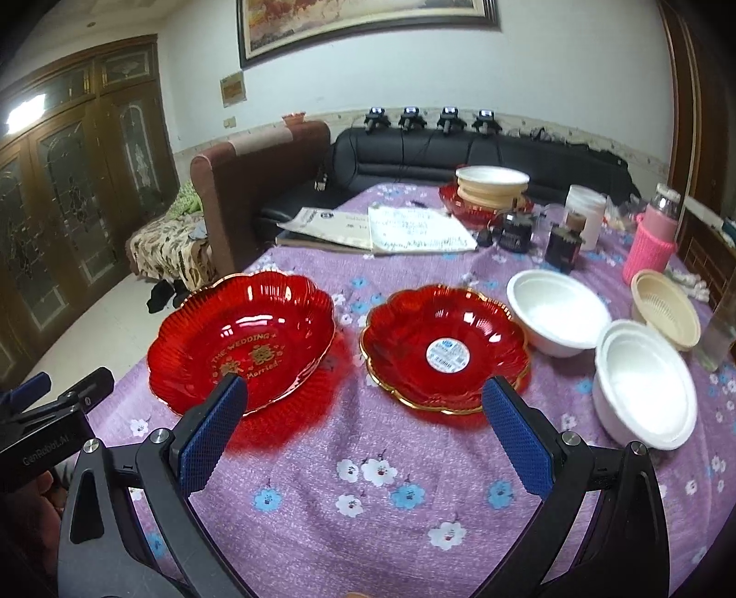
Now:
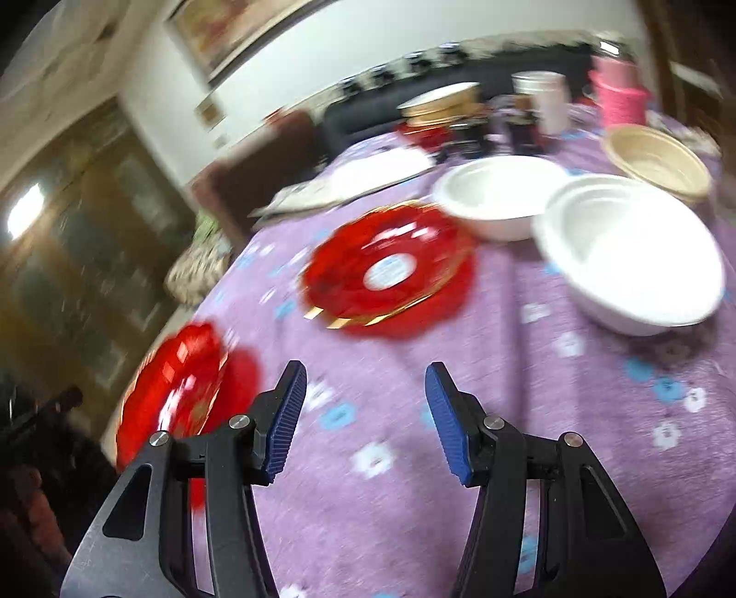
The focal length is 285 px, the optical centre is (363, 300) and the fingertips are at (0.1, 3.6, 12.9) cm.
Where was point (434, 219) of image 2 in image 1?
[496, 316]
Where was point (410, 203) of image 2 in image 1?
[475, 291]
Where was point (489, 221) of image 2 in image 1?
[551, 340]
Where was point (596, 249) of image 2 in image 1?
[623, 382]
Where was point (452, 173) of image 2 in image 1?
[516, 275]
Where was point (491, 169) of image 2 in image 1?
[547, 282]
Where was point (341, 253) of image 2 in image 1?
[397, 318]
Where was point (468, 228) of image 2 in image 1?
[527, 336]
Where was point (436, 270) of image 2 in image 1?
[496, 370]
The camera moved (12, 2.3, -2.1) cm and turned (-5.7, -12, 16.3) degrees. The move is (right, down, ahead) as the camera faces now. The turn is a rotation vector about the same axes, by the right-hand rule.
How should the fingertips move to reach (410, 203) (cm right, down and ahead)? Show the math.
Match in image 1: (475, 291)
Lens distortion: small
Corrected for the turn = (475, 291) rotated by (5.7, 12, -16.3) degrees = (540, 216)
Shift in x = 540 − 410 = 130 px
Pixels from centre = 540 − 363 = 177 px
Depth = (focal length × move right − pixels from centre × move ahead) ÷ shift = (285 × 12 − 177 × (-2.1)) ÷ 130 = (3420 − (-371.7)) ÷ 130 = 3791.7 ÷ 130 = 29.2 cm
Right of the camera ≈ 5.0 cm
Down from the camera ≈ -10.5 cm
From the fingertips = (right, down, depth) − fingertips = (5.0, -10.5, 29.2) − (0.1, 3.6, 12.9) = (4.9, -14.1, 16.3) cm
Between the fingers? no
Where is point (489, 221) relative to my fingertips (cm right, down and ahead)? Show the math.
Match in image 1: (551, 340)
Lens distortion: too large to triangulate
Depth ≈ 20.2 cm
Right of the camera ≈ 9.8 cm
Down from the camera ≈ -6.2 cm
From the fingertips = (right, down, depth) − fingertips = (9.8, -6.2, 20.2) − (0.1, 3.6, 12.9) = (9.7, -9.8, 7.3) cm
Between the fingers? no
